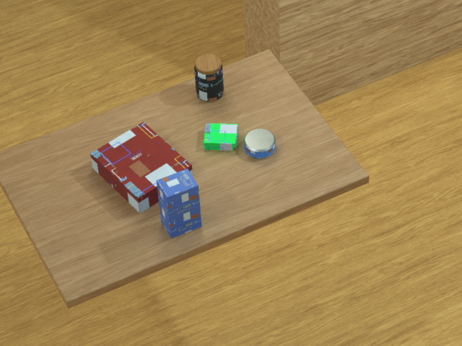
From the camera, how far is the box at (220, 137) in meters? No need to be exact.
3.9
What is the distance between the camera and the can at (259, 143) in meters? No need to be exact.
3.9
Judge whether the point at (89, 70) lies more than 8.1 m away from the camera. Return a boolean.
False
Which is more close to camera, the point at (11, 218) or the point at (233, 131)?
point at (233, 131)
